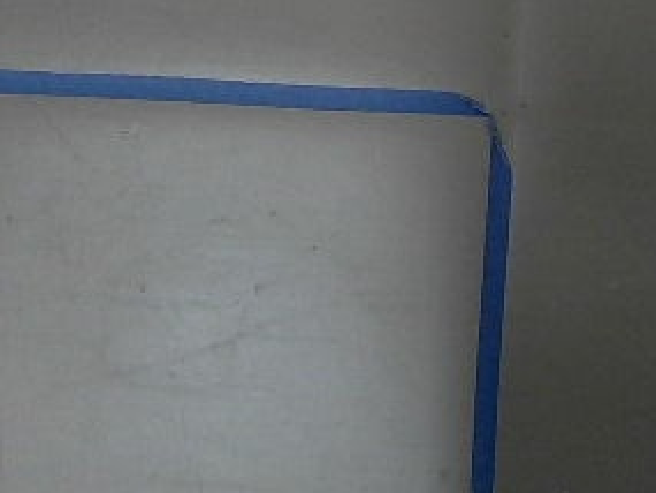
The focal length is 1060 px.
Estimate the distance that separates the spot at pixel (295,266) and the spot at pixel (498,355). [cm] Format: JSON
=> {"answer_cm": 9.6}
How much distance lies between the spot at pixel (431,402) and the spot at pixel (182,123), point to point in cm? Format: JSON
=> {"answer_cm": 16.0}
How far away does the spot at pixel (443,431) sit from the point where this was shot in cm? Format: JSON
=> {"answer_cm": 46.8}
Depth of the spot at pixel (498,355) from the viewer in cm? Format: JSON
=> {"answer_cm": 46.0}
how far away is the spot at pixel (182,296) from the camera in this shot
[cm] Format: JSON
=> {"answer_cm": 47.1}
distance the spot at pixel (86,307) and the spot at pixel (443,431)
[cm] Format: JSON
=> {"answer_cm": 16.3}
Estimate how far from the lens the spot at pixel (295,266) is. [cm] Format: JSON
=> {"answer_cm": 46.3}
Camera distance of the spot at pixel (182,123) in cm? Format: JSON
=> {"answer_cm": 45.8}
